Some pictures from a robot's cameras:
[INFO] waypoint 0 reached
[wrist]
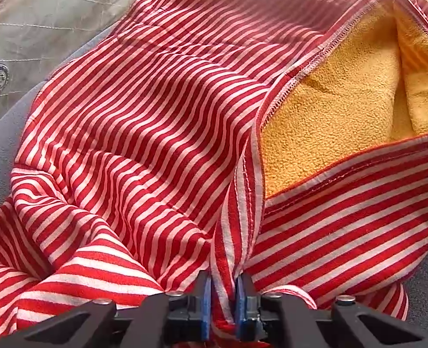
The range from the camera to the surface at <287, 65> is 29.5 cm.
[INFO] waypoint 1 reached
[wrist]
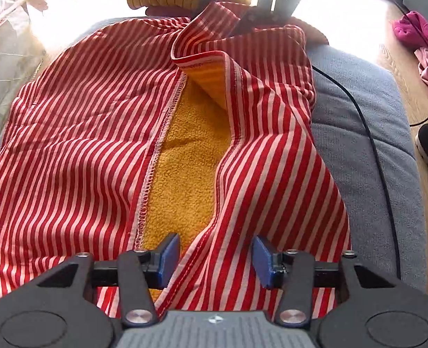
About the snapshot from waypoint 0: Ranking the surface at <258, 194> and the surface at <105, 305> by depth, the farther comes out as the surface at <258, 194>.
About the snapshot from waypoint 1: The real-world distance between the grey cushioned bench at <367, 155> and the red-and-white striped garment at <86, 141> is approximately 31.0 cm.
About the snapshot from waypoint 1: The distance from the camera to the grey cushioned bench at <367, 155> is 26.3 cm.
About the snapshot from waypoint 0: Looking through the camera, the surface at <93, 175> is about 25.5 cm away.
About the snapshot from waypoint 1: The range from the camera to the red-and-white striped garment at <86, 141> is 24.3 cm.
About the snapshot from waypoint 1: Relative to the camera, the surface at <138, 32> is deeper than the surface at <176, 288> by 12.0 cm.
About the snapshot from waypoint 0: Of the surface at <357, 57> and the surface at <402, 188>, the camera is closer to the surface at <402, 188>.
